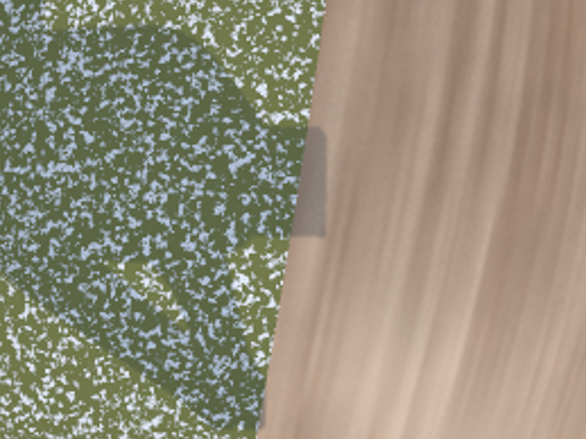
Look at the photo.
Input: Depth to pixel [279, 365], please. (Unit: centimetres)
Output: 15.0 cm or so.
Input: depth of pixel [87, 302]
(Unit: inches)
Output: The camera is 5.7 in from pixel [87, 302].
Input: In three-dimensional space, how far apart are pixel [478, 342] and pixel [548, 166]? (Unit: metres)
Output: Looks like 0.052 m.
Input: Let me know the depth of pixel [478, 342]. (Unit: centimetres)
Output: Roughly 15.5 cm from the viewpoint.
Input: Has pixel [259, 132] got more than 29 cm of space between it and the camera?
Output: No.
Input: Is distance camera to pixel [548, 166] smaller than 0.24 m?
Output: Yes.
